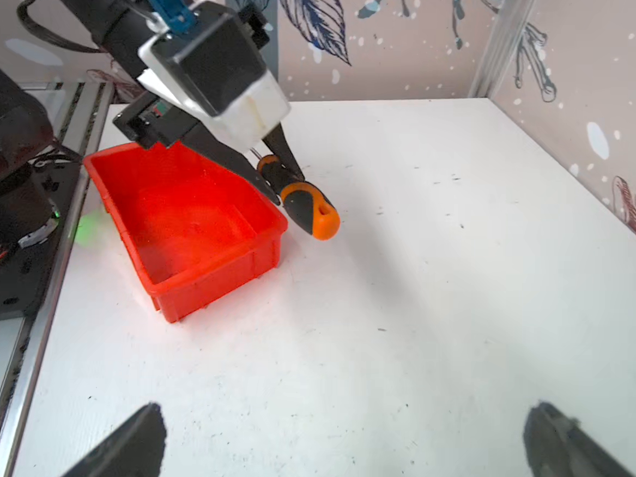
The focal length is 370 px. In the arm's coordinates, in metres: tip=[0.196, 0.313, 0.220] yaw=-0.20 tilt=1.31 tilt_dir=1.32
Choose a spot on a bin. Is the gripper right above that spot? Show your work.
Bin: at (216, 280)
Going straight down, the gripper lands: below the image
Error right in the image ≈ -0.083 m
Error up in the image ≈ 0.174 m
Image right, in the arm's axes = (cos(yaw), sin(yaw)) = (cos(-0.20), sin(-0.20)) = (0.980, -0.199)
Image up, in the arm's axes = (-sin(yaw), cos(yaw)) = (0.199, 0.980)
Move = error right · image right + error up · image up = -0.083 · (0.980, -0.199) + 0.174 · (0.199, 0.980) = (-0.047, 0.187) m
Goal = tip + move = (0.196, 0.313) + (-0.047, 0.187) = (0.149, 0.500) m
Distance to move = √((-0.047)² + 0.187²) = 0.193 m
Lined up (within 0.02 m)? 0.193 ≥ 0.02, so no
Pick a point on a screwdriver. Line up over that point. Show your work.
Screwdriver: at (309, 210)
Going straight down, the gripper lands: below the image
Error right in the image ≈ -0.011 m
Error up in the image ≈ 0.134 m
Image right, in the arm's axes = (cos(yaw), sin(yaw)) = (cos(-0.20), sin(-0.20)) = (0.980, -0.199)
Image up, in the arm's axes = (-sin(yaw), cos(yaw)) = (0.199, 0.980)
Move = error right · image right + error up · image up = -0.011 · (0.980, -0.199) + 0.134 · (0.199, 0.980) = (0.016, 0.134) m
Goal = tip + move = (0.196, 0.313) + (0.016, 0.134) = (0.212, 0.447) m
Distance to move = √(0.016² + 0.134²) = 0.135 m
Lined up already (within 0.02 m)? 0.135 ≥ 0.02, so no
